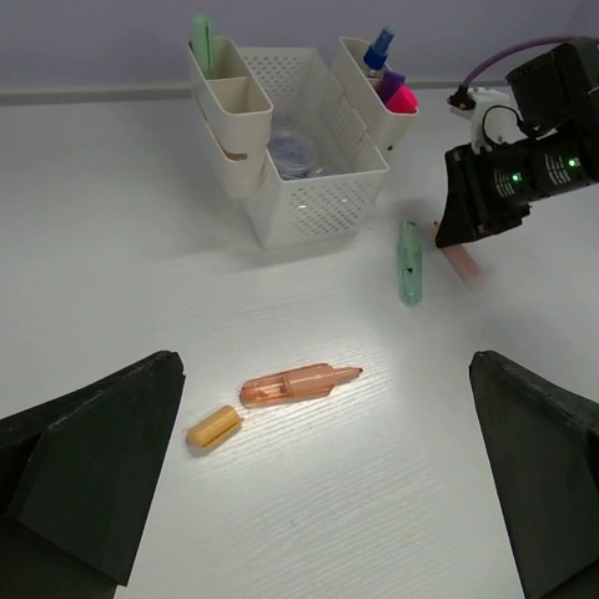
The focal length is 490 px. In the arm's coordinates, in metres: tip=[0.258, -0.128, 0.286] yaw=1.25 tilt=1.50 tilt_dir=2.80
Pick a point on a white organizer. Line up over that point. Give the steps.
White organizer: at (313, 209)
Spot straight below the gripper: (237, 529)
Gap right in the image ≈ 0.034 m
Gap up in the image ≈ 0.285 m
Image right, in the arm's axes = (cos(yaw), sin(yaw)) = (cos(1.25), sin(1.25)) = (0.315, 0.949)
Image up, in the arm's axes = (-sin(yaw), cos(yaw)) = (-0.949, 0.315)
Move = gap right * image right + gap up * image up = 0.034 * (0.315, 0.949) + 0.285 * (-0.949, 0.315) = (-0.260, 0.122) m
New position = tip + move = (0.258, -0.128) + (-0.260, 0.122) = (-0.002, -0.006) m
Distance to move = sqrt((-0.260)^2 + 0.122^2) = 0.287 m
Lined up before moving (within 0.02 m)? 0.287 >= 0.02, so no
